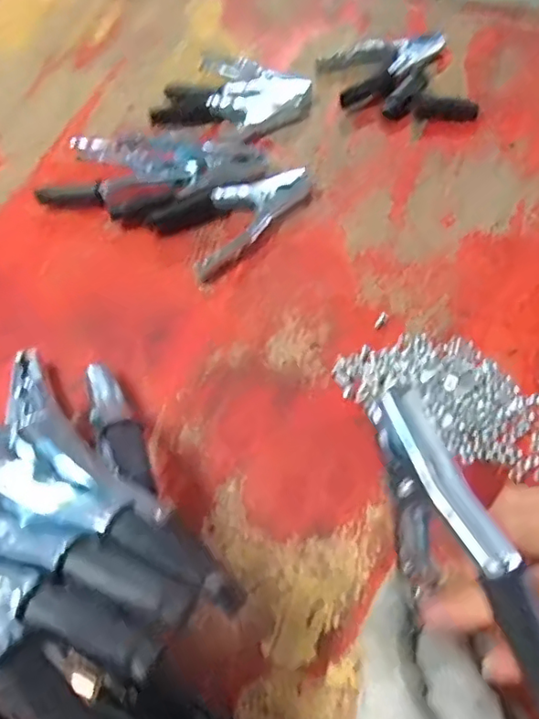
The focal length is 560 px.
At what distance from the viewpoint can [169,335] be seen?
0.454 meters

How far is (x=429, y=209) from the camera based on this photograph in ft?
1.652

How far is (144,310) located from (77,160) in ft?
0.643

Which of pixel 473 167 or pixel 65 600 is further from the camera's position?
pixel 473 167

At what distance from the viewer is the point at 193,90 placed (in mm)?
571

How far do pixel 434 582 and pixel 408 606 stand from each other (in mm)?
17

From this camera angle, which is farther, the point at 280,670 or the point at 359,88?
the point at 359,88

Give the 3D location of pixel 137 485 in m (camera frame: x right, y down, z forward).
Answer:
(-0.071, 0.068, 0.302)

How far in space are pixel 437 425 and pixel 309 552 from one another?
0.124m

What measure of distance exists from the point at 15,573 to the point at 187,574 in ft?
0.243

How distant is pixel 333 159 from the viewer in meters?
0.541

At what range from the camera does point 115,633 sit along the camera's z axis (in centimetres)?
22.9

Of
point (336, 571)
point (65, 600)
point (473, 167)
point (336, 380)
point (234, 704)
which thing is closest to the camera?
point (65, 600)

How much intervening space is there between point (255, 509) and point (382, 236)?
26.0 centimetres

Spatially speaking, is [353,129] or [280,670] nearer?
[280,670]

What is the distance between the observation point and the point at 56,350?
44.8 cm

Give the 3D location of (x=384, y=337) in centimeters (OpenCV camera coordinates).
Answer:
(8.9, -1.7, 43.5)

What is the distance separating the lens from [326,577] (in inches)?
13.98

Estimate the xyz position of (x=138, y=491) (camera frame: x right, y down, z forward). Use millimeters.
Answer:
(-69, 70, 296)

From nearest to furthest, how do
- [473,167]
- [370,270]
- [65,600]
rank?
1. [65,600]
2. [370,270]
3. [473,167]

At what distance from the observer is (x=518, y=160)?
0.520 meters

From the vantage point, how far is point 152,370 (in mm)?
439

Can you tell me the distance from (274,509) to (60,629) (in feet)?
0.575
